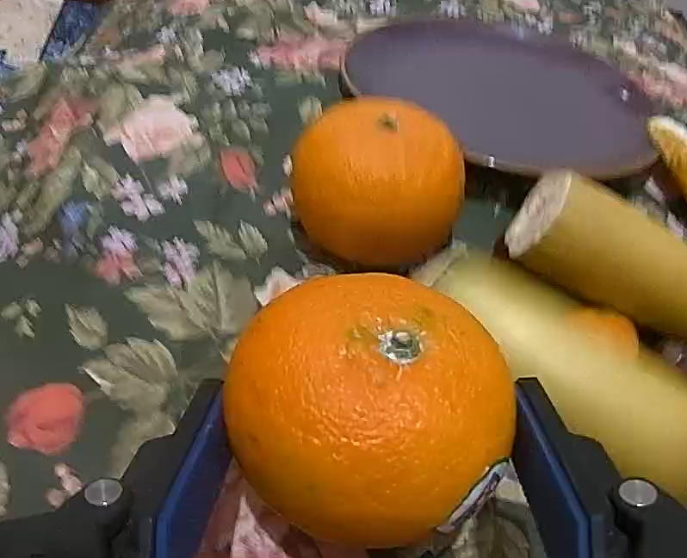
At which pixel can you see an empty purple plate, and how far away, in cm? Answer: (499, 92), 30 cm
